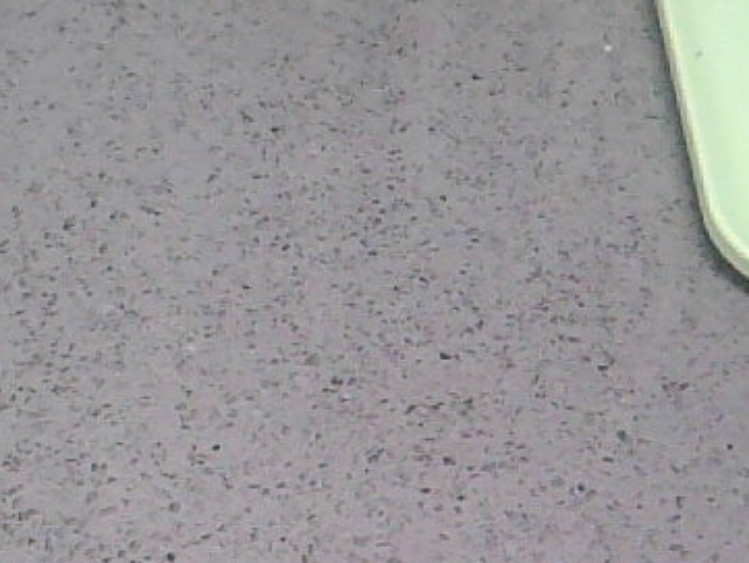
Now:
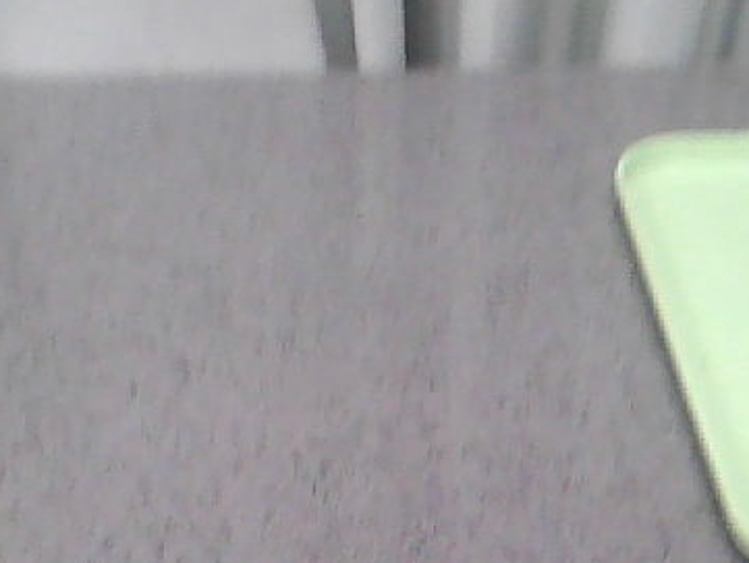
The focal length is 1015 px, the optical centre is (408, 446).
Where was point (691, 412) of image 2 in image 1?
[680, 100]
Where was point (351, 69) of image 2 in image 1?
out of view
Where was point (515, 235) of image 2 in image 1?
out of view
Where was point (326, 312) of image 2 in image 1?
out of view
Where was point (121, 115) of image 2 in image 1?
out of view
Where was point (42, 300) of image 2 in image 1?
out of view
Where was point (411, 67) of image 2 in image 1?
out of view
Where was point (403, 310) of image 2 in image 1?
out of view
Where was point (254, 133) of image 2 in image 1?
out of view
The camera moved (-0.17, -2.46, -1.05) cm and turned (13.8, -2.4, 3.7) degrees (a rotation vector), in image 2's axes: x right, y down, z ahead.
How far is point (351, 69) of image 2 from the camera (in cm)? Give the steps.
Same point in image 1: out of view, so can't triangulate
Estimated depth ≈ 57.4 cm
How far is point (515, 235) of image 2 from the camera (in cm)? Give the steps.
Same point in image 1: out of view, so can't triangulate
Estimated depth ≈ 46.3 cm
